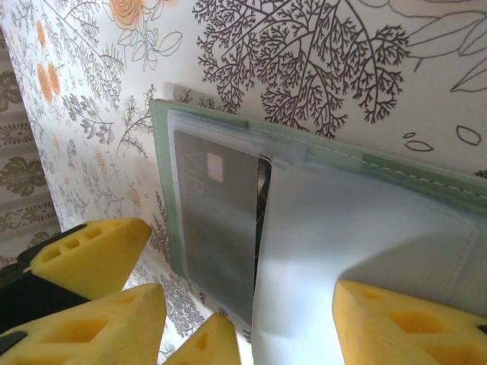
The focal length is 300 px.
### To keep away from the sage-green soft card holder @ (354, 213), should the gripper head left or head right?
left

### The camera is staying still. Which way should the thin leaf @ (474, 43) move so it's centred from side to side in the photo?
left

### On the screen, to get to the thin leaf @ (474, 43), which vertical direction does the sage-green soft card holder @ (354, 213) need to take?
up

